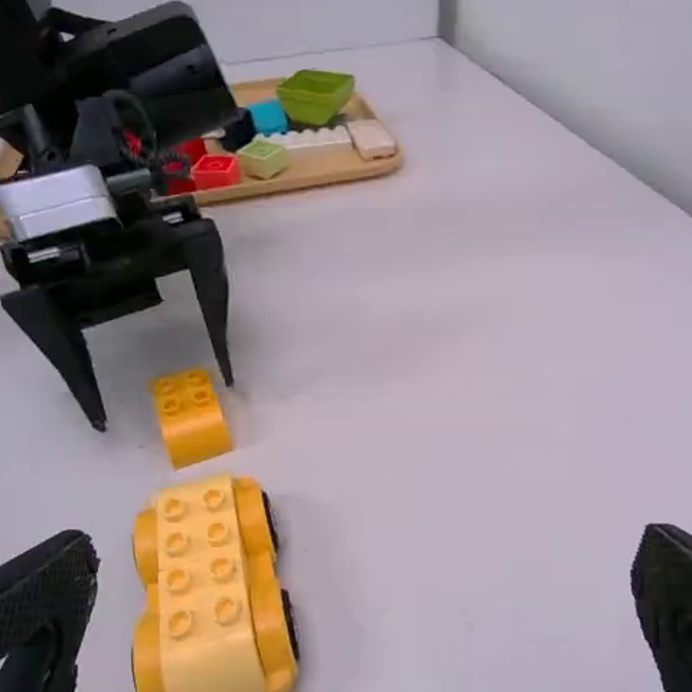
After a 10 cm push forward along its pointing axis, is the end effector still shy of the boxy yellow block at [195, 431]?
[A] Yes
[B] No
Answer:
[A] Yes
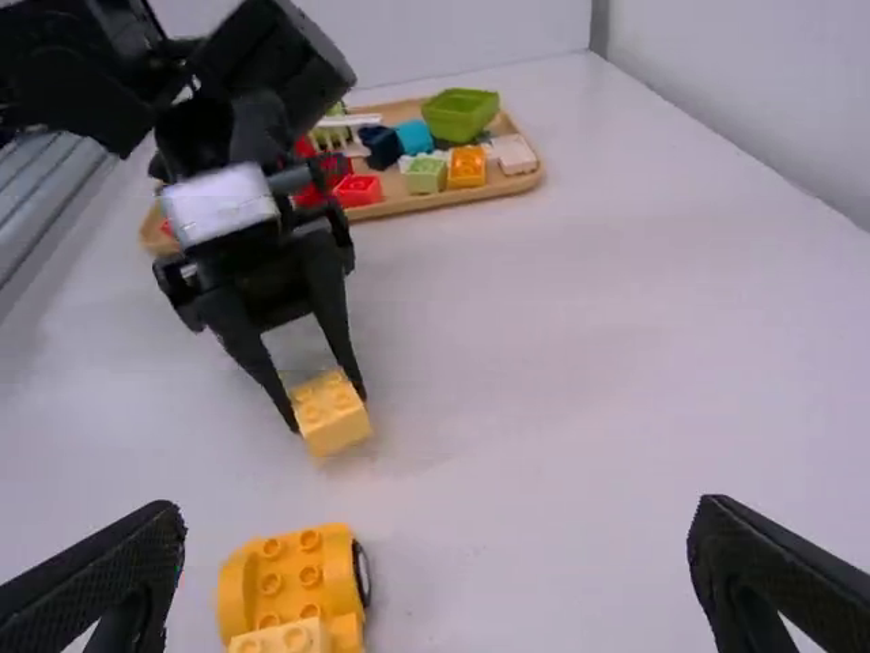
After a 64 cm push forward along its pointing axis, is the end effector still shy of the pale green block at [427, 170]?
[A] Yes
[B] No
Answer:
[B] No
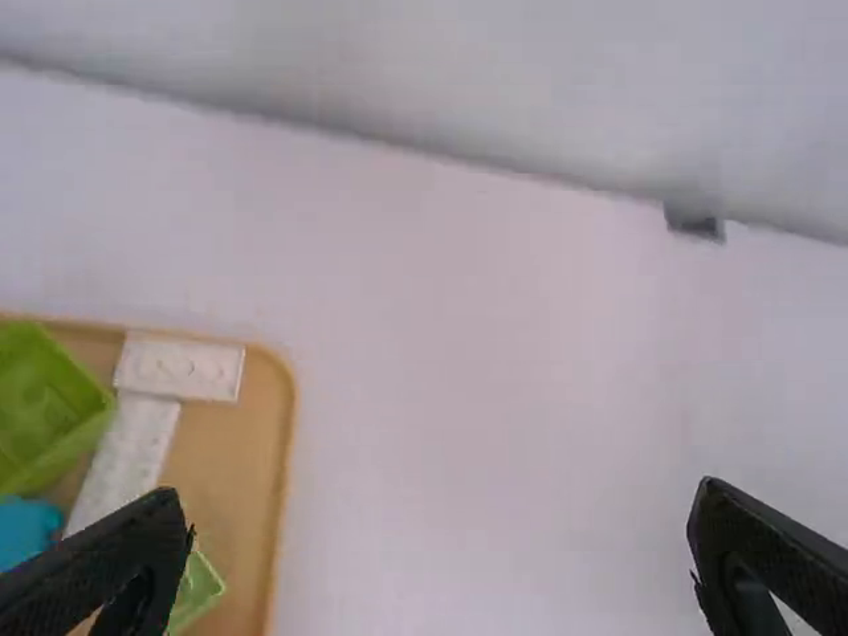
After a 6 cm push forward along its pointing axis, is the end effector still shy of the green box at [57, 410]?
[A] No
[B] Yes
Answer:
[B] Yes
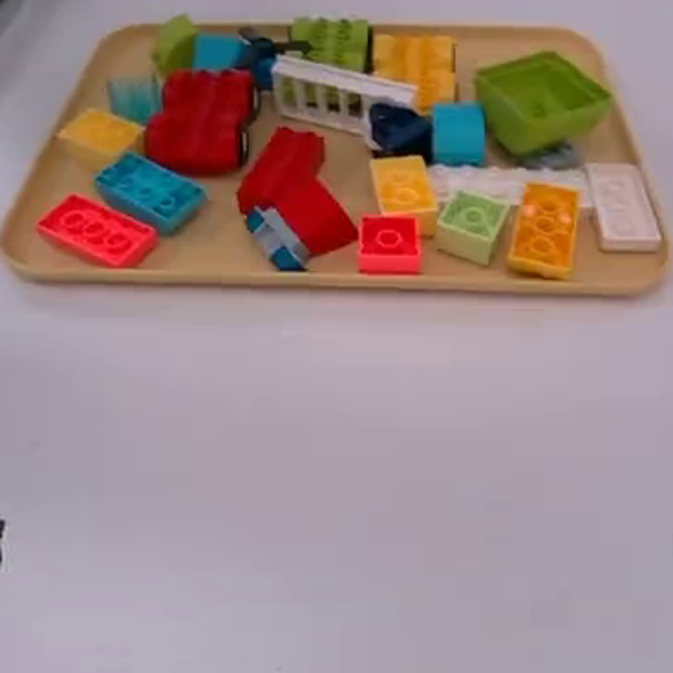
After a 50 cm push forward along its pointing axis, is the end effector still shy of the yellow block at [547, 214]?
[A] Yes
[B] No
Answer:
[B] No
